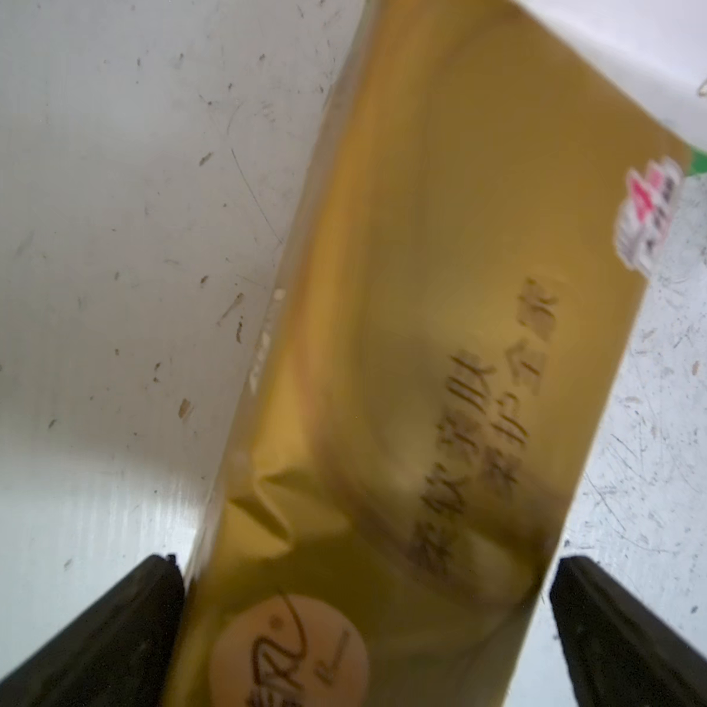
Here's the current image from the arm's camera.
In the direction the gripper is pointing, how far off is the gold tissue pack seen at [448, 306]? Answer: roughly 1 centimetre
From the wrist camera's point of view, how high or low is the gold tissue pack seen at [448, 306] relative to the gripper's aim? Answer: up by 6 centimetres
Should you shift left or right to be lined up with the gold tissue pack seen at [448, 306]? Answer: right
